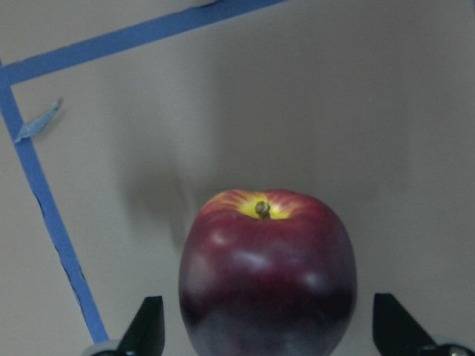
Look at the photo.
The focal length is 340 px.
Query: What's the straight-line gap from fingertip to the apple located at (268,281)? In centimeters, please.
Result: 3.9
